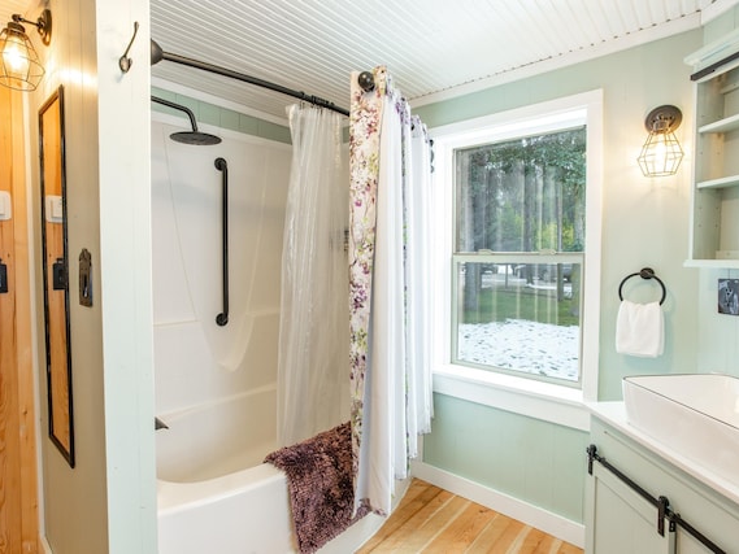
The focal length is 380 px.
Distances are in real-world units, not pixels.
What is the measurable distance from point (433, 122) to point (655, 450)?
6.47 feet

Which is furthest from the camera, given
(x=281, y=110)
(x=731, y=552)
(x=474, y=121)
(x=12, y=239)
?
(x=281, y=110)

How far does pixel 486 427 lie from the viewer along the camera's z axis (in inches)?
86.1

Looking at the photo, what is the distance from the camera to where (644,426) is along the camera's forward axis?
1190 mm

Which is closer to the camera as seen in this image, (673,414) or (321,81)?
(673,414)

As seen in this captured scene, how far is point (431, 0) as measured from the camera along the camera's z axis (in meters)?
1.47

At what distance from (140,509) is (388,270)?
1076mm

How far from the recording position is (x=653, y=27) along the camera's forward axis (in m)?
1.62

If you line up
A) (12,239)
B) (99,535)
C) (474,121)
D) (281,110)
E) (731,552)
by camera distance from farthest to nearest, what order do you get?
1. (281,110)
2. (474,121)
3. (12,239)
4. (99,535)
5. (731,552)

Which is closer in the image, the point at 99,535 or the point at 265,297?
the point at 99,535

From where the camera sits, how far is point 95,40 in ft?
3.14

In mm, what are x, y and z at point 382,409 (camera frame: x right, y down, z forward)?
(51, 524, 1510)

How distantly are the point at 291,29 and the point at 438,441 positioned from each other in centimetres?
236

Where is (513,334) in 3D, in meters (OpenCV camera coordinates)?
(0.86, 0.34, 2.27)

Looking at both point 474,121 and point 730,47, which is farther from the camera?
point 474,121

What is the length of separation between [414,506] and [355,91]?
2.19m

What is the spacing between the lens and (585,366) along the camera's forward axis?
186cm

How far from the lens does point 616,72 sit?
1.73 m

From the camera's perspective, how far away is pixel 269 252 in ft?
8.91

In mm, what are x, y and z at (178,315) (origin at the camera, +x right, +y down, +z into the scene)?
(-1158, 236, 2316)

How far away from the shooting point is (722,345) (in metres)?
1.47

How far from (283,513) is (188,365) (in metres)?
1.19

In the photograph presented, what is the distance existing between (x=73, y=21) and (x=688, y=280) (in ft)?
7.72
